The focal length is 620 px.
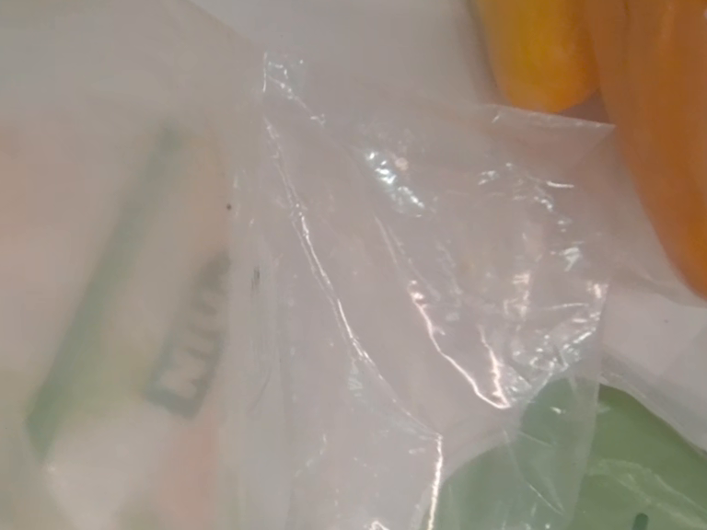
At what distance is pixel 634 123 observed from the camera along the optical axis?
24.3 cm

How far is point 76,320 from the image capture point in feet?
0.820

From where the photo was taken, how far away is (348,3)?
0.284m

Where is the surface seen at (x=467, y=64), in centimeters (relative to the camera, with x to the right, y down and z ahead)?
(4.7, -8.3, 30.3)

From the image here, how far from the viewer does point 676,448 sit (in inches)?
11.40

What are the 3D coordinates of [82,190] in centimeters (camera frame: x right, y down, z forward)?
(-12.0, -3.0, 25.4)

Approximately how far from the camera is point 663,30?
21.8cm

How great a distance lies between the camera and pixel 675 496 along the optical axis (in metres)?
0.283

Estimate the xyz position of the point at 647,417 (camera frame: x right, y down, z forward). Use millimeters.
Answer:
(120, 62, 295)

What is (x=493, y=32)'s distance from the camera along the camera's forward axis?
0.289 metres

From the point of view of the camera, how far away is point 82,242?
0.829 feet

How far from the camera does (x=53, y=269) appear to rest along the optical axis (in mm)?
248
